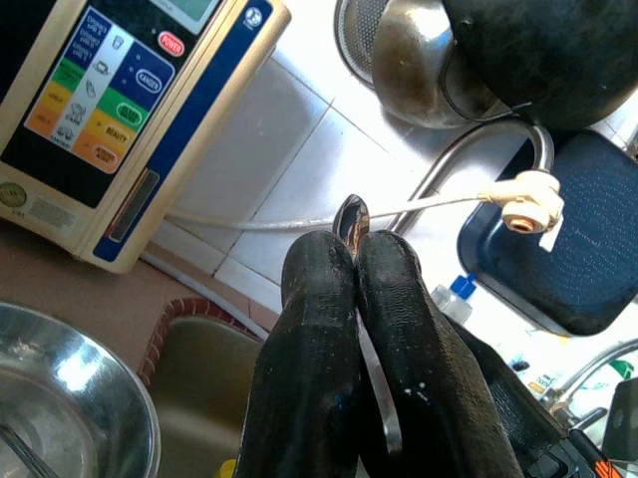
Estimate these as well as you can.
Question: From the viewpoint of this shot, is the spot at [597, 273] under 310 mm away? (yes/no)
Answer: No

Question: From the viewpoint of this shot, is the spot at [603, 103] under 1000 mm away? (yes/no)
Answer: Yes

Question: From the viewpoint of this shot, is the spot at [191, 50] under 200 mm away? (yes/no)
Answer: No

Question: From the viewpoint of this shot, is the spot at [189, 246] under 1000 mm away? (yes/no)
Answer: Yes

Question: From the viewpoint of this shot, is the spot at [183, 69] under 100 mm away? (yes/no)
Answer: No

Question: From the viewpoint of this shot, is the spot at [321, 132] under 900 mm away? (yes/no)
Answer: Yes

